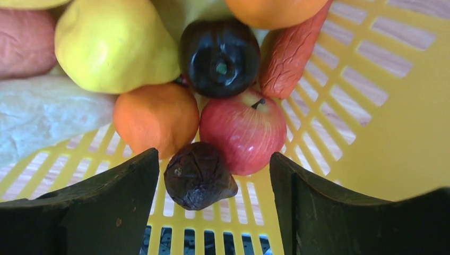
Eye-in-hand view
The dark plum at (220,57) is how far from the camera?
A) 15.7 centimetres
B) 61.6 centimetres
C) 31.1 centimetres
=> A
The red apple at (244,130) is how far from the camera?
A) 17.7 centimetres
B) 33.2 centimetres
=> A
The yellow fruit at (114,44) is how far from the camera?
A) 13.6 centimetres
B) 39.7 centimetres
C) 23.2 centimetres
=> A
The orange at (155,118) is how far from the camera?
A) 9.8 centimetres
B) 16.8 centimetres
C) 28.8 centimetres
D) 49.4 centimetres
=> B
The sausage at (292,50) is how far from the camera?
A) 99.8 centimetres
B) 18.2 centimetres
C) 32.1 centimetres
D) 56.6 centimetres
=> B
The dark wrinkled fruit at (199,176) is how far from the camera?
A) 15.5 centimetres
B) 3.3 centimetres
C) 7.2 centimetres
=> A
